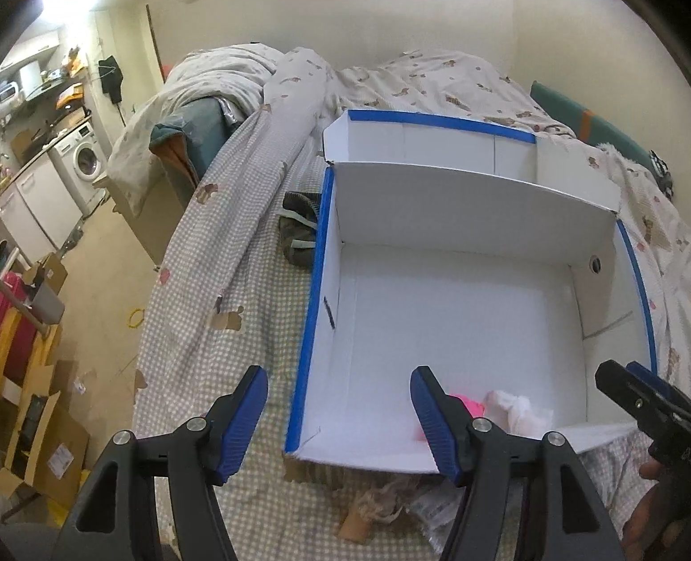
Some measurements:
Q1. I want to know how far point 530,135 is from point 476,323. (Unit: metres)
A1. about 0.374 metres

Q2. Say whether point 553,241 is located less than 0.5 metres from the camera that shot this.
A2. yes

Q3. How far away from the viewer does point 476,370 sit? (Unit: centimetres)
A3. about 25.2 centimetres

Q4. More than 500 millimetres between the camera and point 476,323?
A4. no

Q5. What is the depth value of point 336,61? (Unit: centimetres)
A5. about 116.5 centimetres

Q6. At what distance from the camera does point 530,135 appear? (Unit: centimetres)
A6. about 36.2 centimetres

